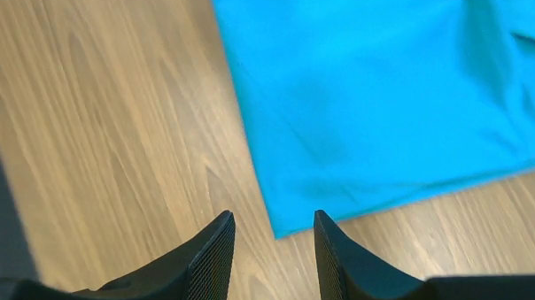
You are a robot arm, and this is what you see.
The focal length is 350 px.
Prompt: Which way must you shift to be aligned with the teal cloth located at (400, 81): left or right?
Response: right

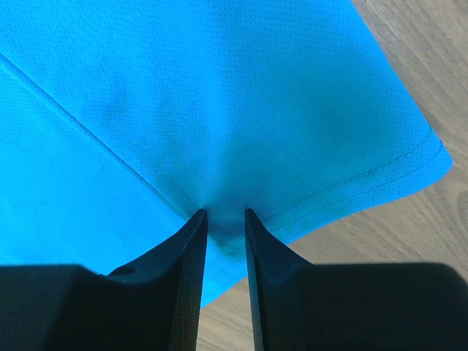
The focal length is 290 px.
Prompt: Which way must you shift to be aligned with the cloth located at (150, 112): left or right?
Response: left

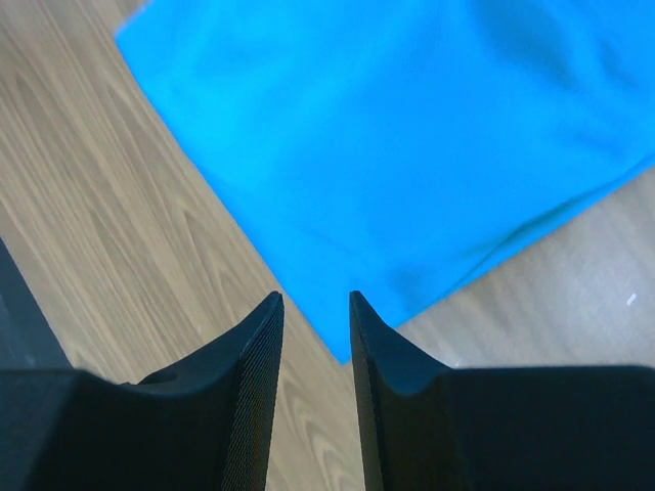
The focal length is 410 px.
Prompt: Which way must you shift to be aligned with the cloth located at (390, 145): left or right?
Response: right

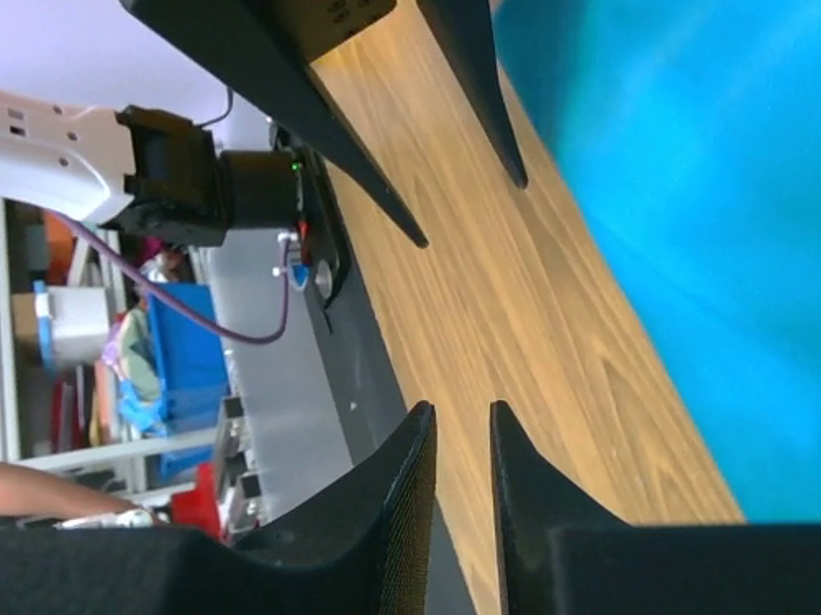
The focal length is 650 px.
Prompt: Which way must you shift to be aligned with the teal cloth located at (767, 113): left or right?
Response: right

